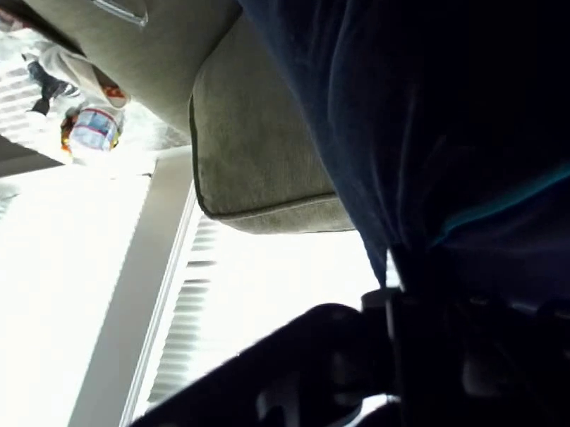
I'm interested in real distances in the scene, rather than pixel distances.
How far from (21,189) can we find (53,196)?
0.177 m

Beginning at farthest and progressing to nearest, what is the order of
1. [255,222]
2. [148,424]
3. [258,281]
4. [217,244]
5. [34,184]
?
[34,184] > [217,244] > [258,281] > [255,222] > [148,424]

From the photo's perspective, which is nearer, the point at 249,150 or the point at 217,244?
the point at 249,150

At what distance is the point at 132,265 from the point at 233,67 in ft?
2.165

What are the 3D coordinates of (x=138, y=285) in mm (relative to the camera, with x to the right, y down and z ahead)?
(-306, 151, 1117)

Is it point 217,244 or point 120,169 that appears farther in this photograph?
point 120,169

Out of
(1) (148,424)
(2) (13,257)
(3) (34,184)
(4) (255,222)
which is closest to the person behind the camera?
(1) (148,424)

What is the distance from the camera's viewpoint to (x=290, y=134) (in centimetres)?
59.8

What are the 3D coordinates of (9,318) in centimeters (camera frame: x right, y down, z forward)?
(-66.9, 25.7, 132.2)

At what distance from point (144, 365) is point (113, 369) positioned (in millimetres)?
76

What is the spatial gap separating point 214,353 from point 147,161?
55.9 centimetres

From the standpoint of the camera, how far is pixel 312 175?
61.2 centimetres

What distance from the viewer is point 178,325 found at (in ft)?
3.415

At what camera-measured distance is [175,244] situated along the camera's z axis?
1124 millimetres

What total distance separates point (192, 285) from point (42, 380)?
40.8 centimetres

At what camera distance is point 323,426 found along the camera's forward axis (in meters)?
0.116

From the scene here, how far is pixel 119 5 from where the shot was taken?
60.7 centimetres

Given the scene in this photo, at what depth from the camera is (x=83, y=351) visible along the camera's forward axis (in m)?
1.147

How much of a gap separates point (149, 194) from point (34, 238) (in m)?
0.413

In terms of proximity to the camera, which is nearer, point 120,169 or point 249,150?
point 249,150

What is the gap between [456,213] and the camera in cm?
14.6

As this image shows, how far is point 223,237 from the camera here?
109.7 cm

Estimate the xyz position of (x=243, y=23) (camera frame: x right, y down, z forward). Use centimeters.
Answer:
(-5.0, -23.0, 62.9)
